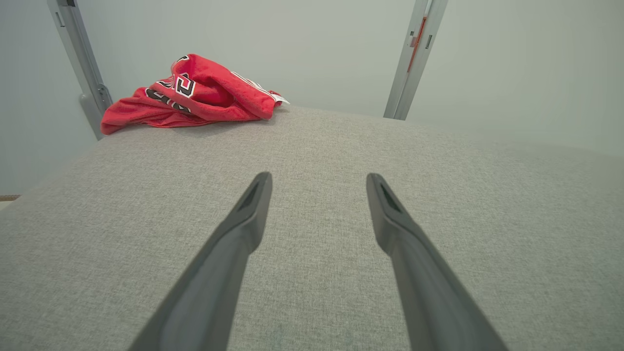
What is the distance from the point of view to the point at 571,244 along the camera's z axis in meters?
0.233

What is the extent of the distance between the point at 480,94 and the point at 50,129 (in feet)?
4.031

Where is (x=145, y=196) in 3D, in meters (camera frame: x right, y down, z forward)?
(-0.168, 0.031, 0.237)

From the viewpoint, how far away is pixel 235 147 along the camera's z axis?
1.035 feet

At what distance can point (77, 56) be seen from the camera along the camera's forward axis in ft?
2.201

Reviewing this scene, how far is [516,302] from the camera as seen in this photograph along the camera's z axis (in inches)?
7.28

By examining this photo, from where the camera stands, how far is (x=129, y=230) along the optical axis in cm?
20.6

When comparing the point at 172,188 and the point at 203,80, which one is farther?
the point at 203,80

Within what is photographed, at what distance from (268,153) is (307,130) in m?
0.089

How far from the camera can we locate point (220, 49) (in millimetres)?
709

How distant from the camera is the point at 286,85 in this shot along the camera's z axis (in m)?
0.749

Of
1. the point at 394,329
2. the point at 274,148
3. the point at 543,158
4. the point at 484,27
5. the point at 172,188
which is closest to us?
the point at 394,329

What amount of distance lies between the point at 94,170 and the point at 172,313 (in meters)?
0.310

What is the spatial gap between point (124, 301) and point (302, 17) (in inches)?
27.52

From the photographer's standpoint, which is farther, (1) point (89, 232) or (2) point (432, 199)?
(2) point (432, 199)

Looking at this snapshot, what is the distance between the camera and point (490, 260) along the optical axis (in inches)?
8.33

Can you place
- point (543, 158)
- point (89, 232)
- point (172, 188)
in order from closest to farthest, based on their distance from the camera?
point (89, 232)
point (172, 188)
point (543, 158)

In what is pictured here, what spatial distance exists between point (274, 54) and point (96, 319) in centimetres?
70.1

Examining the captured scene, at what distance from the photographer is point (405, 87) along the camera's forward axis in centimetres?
71.5

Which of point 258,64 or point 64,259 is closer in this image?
point 64,259

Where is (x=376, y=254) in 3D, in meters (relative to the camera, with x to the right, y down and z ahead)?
(0.057, 0.077, 0.207)

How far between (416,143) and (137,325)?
387 mm

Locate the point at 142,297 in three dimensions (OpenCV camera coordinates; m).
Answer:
(-0.123, 0.096, 0.168)
